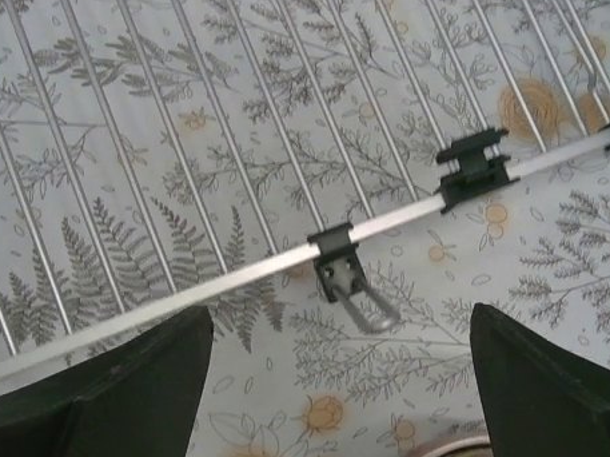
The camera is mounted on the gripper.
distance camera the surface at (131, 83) 29.6 cm
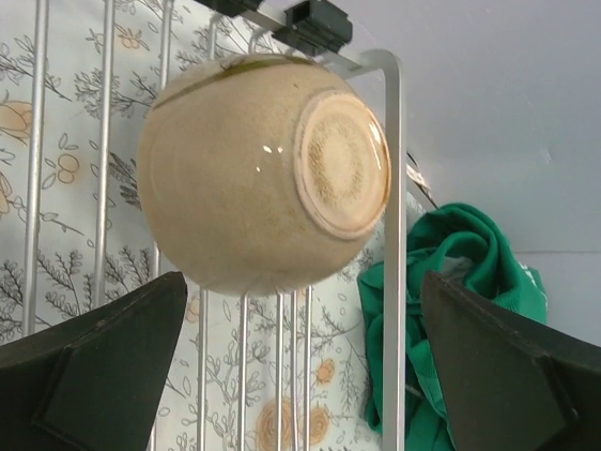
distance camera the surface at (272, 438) 27.9 cm
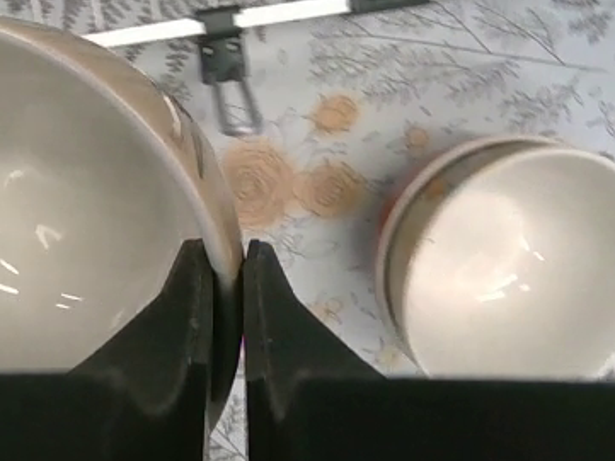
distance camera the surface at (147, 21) 30.3 cm
